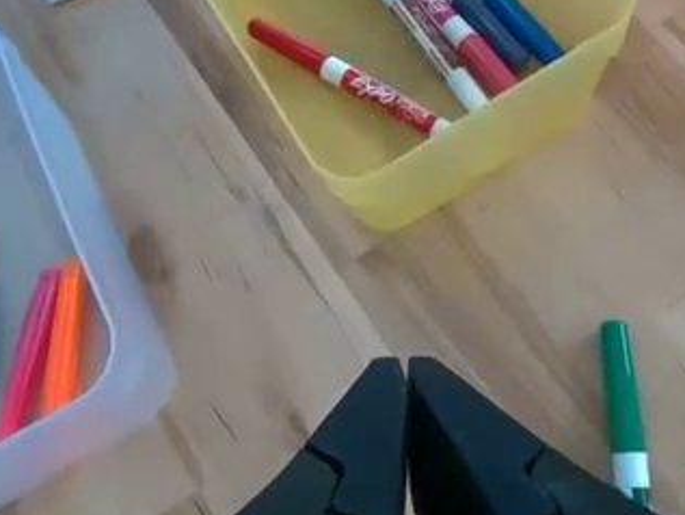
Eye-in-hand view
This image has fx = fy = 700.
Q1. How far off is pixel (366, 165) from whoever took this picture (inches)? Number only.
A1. 12

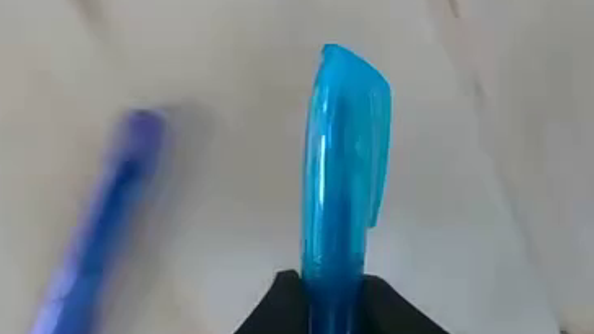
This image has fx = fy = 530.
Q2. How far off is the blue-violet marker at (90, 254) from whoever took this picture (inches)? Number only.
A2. 5

